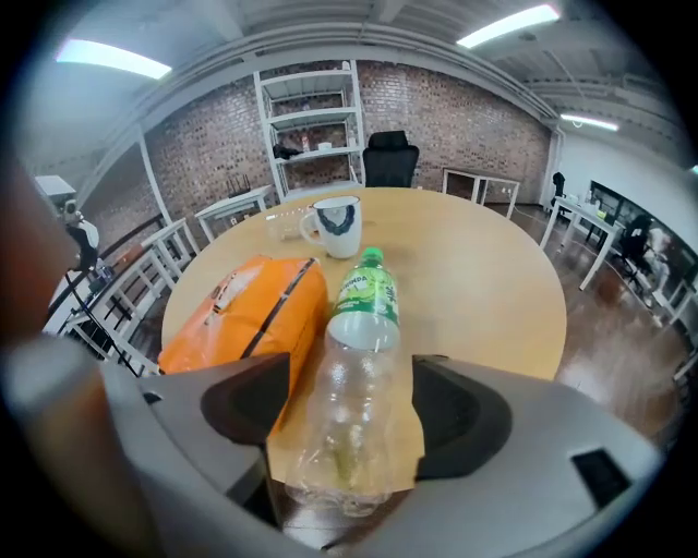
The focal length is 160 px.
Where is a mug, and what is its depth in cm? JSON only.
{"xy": [335, 216], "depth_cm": 23.0}
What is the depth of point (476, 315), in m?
0.16
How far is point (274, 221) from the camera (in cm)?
37.1
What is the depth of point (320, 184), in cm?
217.1
